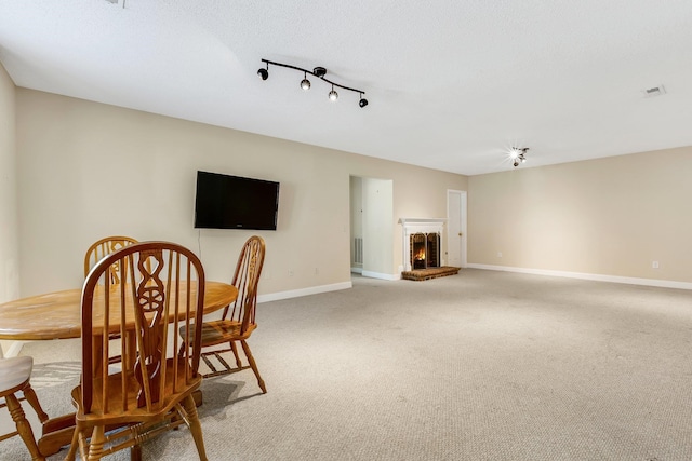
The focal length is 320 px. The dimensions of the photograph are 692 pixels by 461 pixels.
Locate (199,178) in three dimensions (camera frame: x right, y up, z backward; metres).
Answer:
(-1.73, 0.61, -3.81)

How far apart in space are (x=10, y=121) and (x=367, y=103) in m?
3.14

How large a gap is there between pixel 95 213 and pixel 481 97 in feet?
13.5

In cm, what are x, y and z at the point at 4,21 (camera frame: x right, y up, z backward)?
(-214, 132, -203)

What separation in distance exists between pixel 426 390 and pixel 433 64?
242 centimetres

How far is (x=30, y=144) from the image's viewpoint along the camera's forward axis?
3.03 metres

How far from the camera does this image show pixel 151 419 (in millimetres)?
1164

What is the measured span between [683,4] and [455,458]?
9.23 feet

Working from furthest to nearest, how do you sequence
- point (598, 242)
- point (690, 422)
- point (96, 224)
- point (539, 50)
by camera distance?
point (598, 242)
point (96, 224)
point (539, 50)
point (690, 422)

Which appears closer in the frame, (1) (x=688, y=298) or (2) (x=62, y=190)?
(2) (x=62, y=190)

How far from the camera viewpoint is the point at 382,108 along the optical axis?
3553mm

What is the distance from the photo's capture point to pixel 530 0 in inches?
72.4

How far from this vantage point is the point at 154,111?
3.65 meters

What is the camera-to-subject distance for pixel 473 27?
2.09 metres

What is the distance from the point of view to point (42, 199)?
3.08m

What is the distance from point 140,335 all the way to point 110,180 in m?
3.06

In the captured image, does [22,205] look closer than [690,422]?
No

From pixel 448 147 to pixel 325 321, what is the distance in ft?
11.4

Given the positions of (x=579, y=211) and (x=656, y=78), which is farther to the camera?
(x=579, y=211)

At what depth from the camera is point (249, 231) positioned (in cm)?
439

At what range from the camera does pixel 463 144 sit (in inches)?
200

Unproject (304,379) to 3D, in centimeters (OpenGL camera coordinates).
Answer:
(-29, -105, -226)

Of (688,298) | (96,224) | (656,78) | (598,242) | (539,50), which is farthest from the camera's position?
(598,242)
